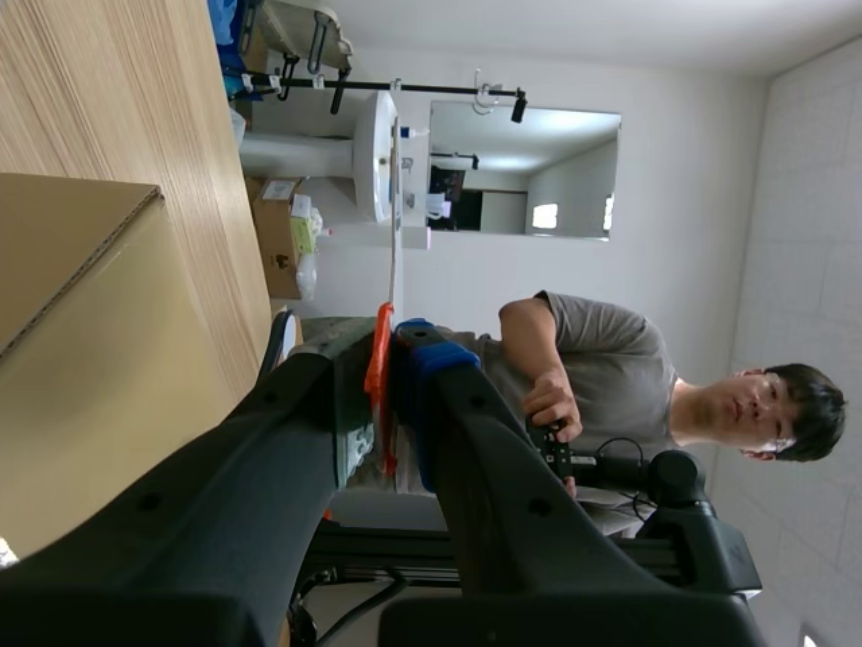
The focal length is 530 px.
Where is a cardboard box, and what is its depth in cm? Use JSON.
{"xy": [271, 208], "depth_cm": 191.4}
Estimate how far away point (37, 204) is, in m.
0.140
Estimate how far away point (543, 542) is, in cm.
6.0
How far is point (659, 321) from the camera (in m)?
2.295
